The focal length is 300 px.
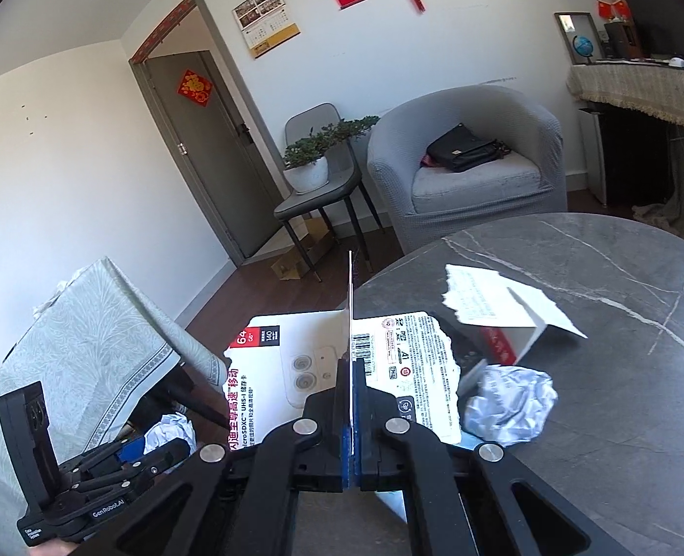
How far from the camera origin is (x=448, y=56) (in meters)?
1.127

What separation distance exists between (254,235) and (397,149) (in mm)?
1828

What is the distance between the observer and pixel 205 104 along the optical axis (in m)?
2.153

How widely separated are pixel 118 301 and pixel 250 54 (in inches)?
64.16

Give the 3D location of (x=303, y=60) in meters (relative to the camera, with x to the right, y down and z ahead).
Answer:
(-0.223, -1.205, 1.342)

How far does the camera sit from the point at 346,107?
145.1 cm

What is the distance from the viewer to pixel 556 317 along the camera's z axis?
0.591 ft

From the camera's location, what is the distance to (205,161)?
2187 millimetres

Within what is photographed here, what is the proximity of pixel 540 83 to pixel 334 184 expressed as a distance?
1216mm

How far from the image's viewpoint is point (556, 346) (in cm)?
17.9

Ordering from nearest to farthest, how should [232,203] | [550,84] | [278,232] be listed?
[550,84] → [232,203] → [278,232]

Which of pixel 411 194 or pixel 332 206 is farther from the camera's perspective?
pixel 332 206

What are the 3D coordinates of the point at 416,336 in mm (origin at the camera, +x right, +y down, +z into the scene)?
(35, 28, 138)

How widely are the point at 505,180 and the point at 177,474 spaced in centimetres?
108.1

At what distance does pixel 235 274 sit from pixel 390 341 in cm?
236.3

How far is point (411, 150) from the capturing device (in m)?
1.231

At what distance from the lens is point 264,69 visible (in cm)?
141.3

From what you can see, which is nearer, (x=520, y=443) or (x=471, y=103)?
(x=520, y=443)

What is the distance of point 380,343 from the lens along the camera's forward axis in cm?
13.6

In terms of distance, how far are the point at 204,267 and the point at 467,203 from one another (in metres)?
1.940

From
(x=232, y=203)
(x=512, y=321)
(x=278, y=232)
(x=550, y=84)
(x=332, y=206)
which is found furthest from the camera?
(x=278, y=232)

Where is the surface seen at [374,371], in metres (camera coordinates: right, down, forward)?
(0.014, 0.041, 0.128)
